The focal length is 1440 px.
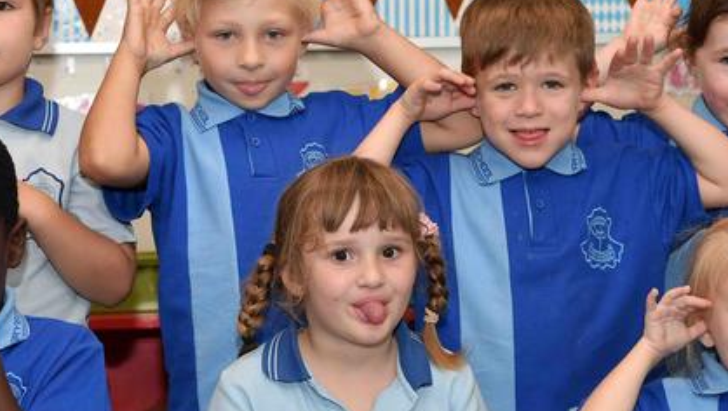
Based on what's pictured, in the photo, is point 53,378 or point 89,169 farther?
point 89,169

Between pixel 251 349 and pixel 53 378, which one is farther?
pixel 251 349

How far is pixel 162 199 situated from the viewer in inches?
104

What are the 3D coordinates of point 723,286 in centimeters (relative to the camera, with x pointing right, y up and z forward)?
(61, -14, 242)

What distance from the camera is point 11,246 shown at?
209 cm

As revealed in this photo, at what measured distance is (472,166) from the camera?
106 inches

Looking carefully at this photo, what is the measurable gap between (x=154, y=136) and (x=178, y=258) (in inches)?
8.9

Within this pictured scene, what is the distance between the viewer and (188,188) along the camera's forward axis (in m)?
2.62

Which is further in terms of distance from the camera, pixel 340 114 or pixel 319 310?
pixel 340 114

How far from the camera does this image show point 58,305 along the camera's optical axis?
2623mm

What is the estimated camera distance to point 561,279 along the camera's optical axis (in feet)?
8.47

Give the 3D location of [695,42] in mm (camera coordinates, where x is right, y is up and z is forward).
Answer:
(666, 327, 2877)

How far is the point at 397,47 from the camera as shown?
2793 mm

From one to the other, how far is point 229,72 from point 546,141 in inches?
23.1

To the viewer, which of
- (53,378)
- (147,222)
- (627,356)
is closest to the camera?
(53,378)

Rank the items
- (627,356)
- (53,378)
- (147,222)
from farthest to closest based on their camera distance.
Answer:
(147,222)
(627,356)
(53,378)

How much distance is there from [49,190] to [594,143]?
103cm

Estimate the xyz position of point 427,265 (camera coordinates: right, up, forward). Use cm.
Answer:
(11, -10, 239)

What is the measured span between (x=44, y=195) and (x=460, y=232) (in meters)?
0.75

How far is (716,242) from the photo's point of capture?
246 centimetres

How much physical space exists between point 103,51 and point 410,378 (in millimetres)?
1930

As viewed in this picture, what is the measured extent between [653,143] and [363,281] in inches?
35.0

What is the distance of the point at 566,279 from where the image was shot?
2584mm
